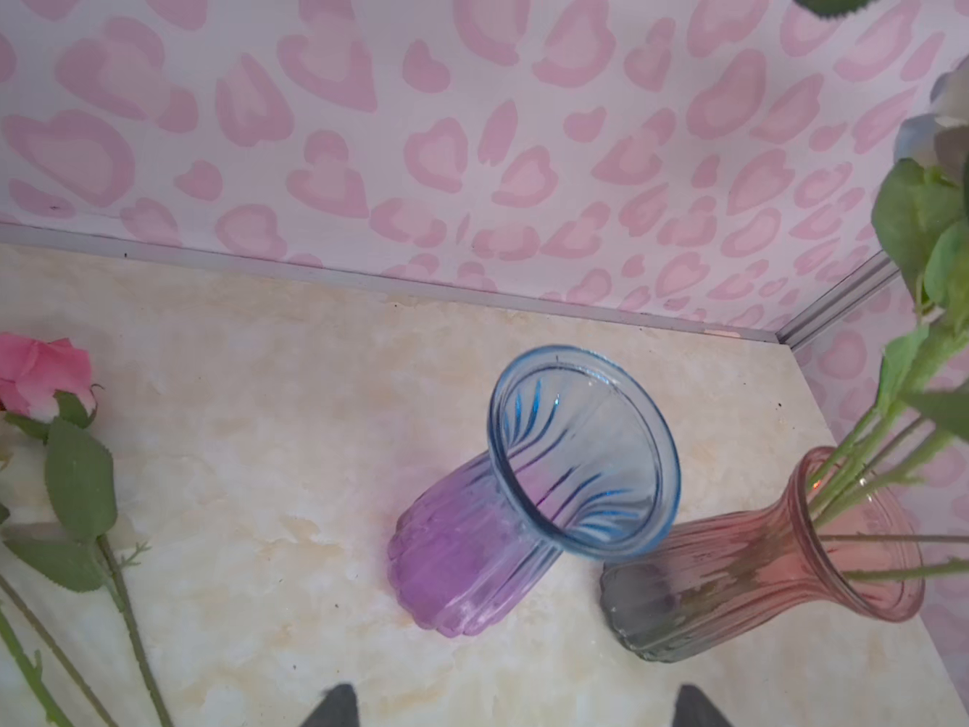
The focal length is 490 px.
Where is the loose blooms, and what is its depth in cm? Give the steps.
Pixel: (33, 373)
Endpoints: (29, 417), (38, 339)
Size in the image = √((38 − 29)² + (417 − 339)²) = 79 px
Real size ≈ 4.5 cm
Distance from the camera = focal length × real size / size in the image = 490 × 4.5 / 79 = 27.9 cm
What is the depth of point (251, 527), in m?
0.35
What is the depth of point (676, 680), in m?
0.44
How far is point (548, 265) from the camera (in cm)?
56.9
